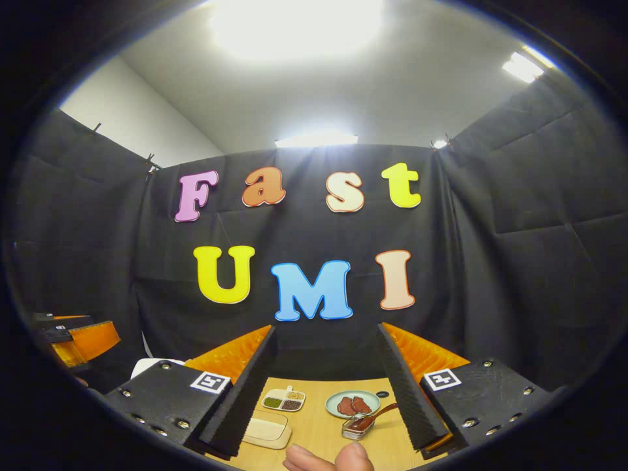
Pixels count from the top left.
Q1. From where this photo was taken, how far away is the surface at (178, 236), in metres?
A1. Around 0.950 metres.

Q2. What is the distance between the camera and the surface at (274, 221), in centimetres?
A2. 96.5 centimetres from the camera.

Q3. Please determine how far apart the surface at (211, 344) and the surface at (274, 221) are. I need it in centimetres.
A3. Close to 77.7 centimetres.

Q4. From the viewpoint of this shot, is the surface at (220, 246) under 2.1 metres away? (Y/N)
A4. Y

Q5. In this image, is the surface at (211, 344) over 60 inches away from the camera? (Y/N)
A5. N

